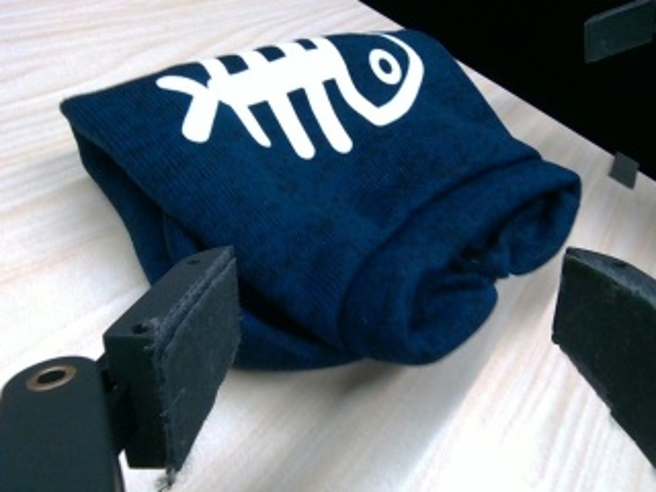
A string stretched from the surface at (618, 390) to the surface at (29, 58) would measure 301 mm.
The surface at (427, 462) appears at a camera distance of 156 mm.
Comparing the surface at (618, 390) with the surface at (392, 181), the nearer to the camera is the surface at (618, 390).
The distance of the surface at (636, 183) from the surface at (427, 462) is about 300 mm.
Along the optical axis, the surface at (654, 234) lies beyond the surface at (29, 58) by 43 mm.
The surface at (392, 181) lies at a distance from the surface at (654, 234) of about 218 mm.
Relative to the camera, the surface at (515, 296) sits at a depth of 221 mm.
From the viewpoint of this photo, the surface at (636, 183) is 332 mm away.
